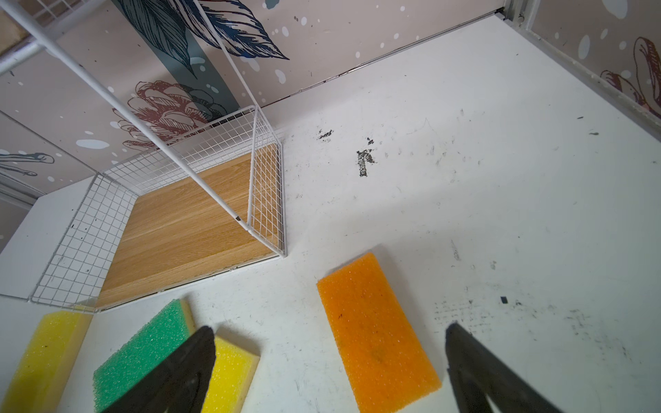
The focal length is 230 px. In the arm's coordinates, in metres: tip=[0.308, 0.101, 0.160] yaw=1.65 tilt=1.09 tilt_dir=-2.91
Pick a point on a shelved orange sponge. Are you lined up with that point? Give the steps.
Shelved orange sponge: pixel (391, 373)
Going straight down, the gripper lands at: (371, 355)
Gap right in the image ≈ 0.015 m
Gap up in the image ≈ -0.012 m
Image right, in the arm's axes = (cos(yaw), sin(yaw)) = (cos(1.65), sin(1.65)) = (-0.079, 0.997)
Image up, in the arm's axes = (-sin(yaw), cos(yaw)) = (-0.997, -0.079)
Move = gap right × image right + gap up × image up = 0.015 × (-0.079, 0.997) + (-0.012) × (-0.997, -0.079) = (0.011, 0.016) m
New position = tip + move = (0.308, 0.101) + (0.011, 0.016) = (0.319, 0.117) m
Length of the move = √(0.011² + 0.016²) = 0.019 m
Lined up (within 0.02 m)? 0.019 < 0.02, so yes
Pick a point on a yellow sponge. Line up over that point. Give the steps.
Yellow sponge: pixel (53, 367)
Going straight down, the gripper lands at: (371, 355)
Gap right in the image ≈ -0.410 m
Gap up in the image ≈ -0.003 m
Image right, in the arm's axes = (cos(yaw), sin(yaw)) = (cos(1.65), sin(1.65)) = (-0.079, 0.997)
Image up, in the arm's axes = (-sin(yaw), cos(yaw)) = (-0.997, -0.079)
Move = gap right × image right + gap up × image up = -0.410 × (-0.079, 0.997) + (-0.003) × (-0.997, -0.079) = (0.035, -0.409) m
New position = tip + move = (0.308, 0.101) + (0.035, -0.409) = (0.343, -0.308) m
Length of the move = √(0.035² + (-0.409)²) = 0.410 m
Lined up to begin with (within 0.02 m)? 0.410 ≥ 0.02, so no
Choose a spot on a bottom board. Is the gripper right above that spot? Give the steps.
Bottom board: pixel (182, 241)
Going straight down, the gripper lands at: (371, 355)
Gap right in the image ≈ -0.264 m
Gap up in the image ≈ 0.140 m
Image right, in the arm's axes = (cos(yaw), sin(yaw)) = (cos(1.65), sin(1.65)) = (-0.079, 0.997)
Image up, in the arm's axes = (-sin(yaw), cos(yaw)) = (-0.997, -0.079)
Move = gap right × image right + gap up × image up = -0.264 × (-0.079, 0.997) + 0.140 × (-0.997, -0.079) = (-0.119, -0.274) m
New position = tip + move = (0.308, 0.101) + (-0.119, -0.274) = (0.189, -0.173) m
Length of the move = √((-0.119)² + (-0.274)²) = 0.299 m
Lined up (within 0.02 m)? 0.299 ≥ 0.02, so no
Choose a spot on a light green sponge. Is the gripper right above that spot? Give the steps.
Light green sponge: pixel (168, 329)
Going straight down, the gripper lands at: (371, 355)
Gap right in the image ≈ -0.233 m
Gap up in the image ≈ 0.030 m
Image right, in the arm's axes = (cos(yaw), sin(yaw)) = (cos(1.65), sin(1.65)) = (-0.079, 0.997)
Image up, in the arm's axes = (-sin(yaw), cos(yaw)) = (-0.997, -0.079)
Move = gap right × image right + gap up × image up = -0.233 × (-0.079, 0.997) + 0.030 × (-0.997, -0.079) = (-0.012, -0.235) m
New position = tip + move = (0.308, 0.101) + (-0.012, -0.235) = (0.296, -0.134) m
Length of the move = √((-0.012)² + (-0.235)²) = 0.235 m
Lined up (within 0.02 m)? 0.235 ≥ 0.02, so no
